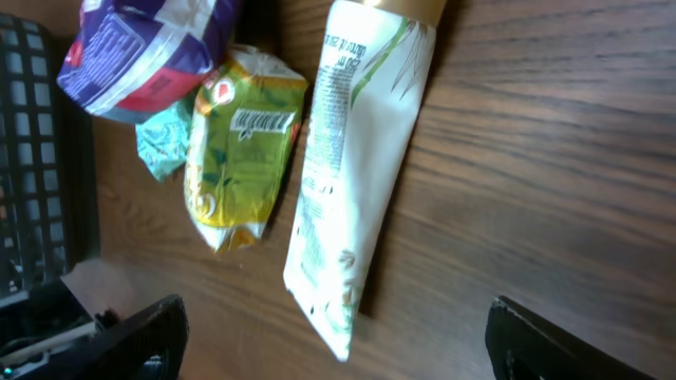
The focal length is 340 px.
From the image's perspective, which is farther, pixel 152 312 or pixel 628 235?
pixel 628 235

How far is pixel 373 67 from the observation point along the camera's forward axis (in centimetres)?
15.1

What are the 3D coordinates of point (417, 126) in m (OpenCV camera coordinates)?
(0.044, -0.033, 0.184)

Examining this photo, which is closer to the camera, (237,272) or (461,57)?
(461,57)

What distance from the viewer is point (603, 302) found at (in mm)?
142

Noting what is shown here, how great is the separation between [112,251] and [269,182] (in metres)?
0.394

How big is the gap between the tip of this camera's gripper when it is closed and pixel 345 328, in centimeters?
10.8

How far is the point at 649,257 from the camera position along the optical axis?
132 mm

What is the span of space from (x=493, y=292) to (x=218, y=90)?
0.180 m

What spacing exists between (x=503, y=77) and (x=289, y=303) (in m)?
0.210

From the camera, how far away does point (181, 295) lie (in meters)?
0.378

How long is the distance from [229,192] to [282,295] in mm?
97

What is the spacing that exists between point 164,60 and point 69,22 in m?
0.474

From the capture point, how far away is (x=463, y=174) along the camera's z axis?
0.172m

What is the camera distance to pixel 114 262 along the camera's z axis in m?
0.496

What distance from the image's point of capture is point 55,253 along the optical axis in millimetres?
473

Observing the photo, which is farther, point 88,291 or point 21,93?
point 88,291

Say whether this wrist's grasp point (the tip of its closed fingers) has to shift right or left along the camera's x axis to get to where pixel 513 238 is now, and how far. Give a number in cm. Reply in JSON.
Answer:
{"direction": "right", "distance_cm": 8.5}

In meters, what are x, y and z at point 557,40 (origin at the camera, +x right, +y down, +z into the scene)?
(0.093, -0.062, 0.141)

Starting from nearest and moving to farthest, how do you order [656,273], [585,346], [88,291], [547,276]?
[585,346]
[656,273]
[547,276]
[88,291]

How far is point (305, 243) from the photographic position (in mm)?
203

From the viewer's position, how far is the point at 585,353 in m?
0.062

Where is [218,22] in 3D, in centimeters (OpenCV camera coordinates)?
(-6.3, -9.0, 18.4)

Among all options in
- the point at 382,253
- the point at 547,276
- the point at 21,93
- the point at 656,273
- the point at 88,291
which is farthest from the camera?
the point at 88,291

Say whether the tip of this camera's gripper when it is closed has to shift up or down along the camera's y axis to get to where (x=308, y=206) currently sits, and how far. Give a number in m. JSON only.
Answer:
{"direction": "up", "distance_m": 0.025}

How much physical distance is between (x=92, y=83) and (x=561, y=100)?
243 mm

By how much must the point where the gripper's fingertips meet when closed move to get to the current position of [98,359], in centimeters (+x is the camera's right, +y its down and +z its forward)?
(-4.3, -0.4, -3.3)
